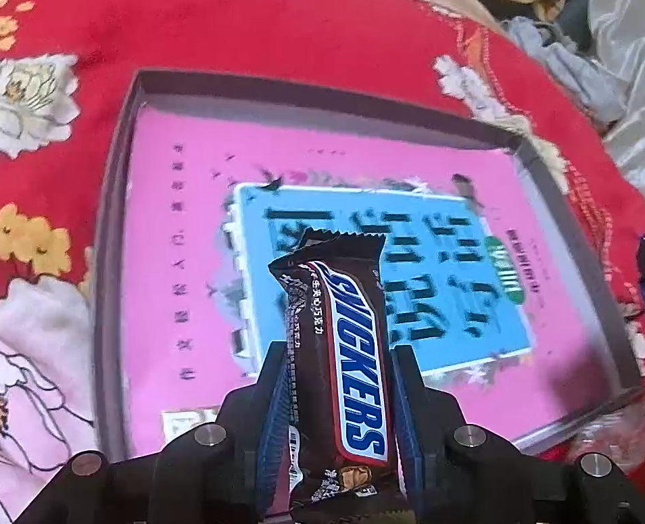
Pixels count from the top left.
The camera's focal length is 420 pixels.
**Do you have the pink-lined tray in sight? True or false?**
true

